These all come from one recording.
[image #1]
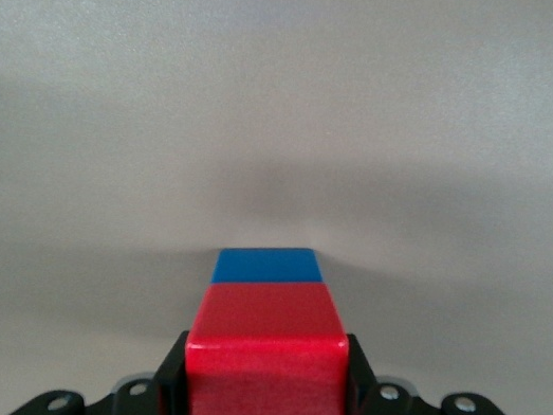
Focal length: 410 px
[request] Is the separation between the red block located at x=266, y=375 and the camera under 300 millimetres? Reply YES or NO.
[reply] YES
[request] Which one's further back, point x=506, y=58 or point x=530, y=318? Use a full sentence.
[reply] Measured from the camera, the farther of point x=506, y=58 and point x=530, y=318 is point x=530, y=318.
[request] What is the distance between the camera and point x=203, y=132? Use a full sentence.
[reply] Seen from the camera, point x=203, y=132 lies at a depth of 199 millimetres.
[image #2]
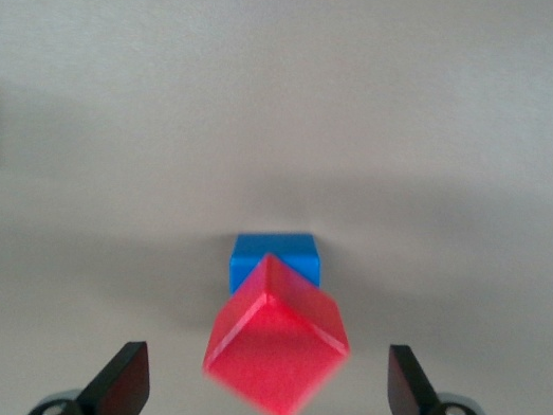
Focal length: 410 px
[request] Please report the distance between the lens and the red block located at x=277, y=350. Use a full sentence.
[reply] The distance from the camera to the red block located at x=277, y=350 is 182 millimetres.
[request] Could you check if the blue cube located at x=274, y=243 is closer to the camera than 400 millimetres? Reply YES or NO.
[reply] YES
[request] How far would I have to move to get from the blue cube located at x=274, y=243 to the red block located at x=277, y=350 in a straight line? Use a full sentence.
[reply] The distance of the blue cube located at x=274, y=243 from the red block located at x=277, y=350 is about 81 millimetres.
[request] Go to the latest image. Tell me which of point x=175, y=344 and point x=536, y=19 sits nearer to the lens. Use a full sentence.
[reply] Of point x=175, y=344 and point x=536, y=19, the camera is closer to point x=536, y=19.
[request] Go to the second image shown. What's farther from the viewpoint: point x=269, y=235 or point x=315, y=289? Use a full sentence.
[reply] Between point x=269, y=235 and point x=315, y=289, the more distant from the lens is point x=269, y=235.
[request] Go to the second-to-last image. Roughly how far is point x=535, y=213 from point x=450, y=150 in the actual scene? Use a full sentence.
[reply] The distance separating point x=535, y=213 and point x=450, y=150 is roughly 62 millimetres.
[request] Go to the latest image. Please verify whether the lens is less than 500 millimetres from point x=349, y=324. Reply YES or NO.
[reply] YES
